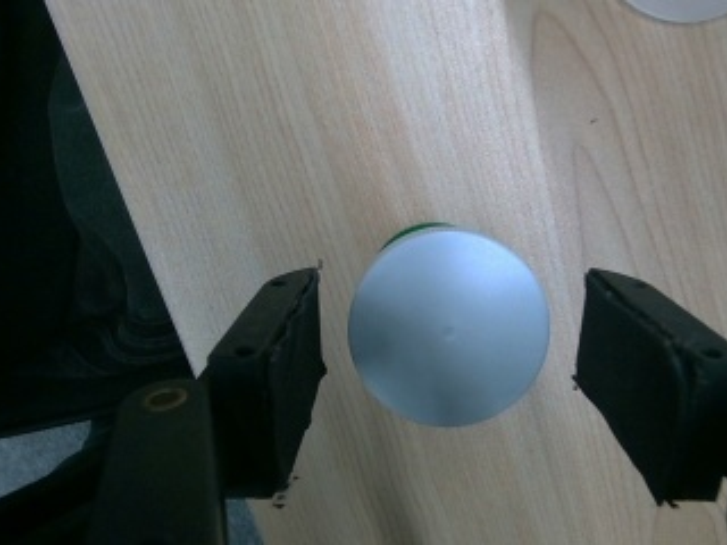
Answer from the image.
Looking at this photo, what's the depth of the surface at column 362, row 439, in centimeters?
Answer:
About 15.7 cm
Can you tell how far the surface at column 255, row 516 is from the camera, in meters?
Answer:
About 0.162 m
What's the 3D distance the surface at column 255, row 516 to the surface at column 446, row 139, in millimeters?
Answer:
About 133 mm
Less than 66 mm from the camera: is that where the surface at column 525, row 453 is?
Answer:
No
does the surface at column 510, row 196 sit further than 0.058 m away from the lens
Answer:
Yes
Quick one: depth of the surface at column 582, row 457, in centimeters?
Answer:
About 15.2 cm
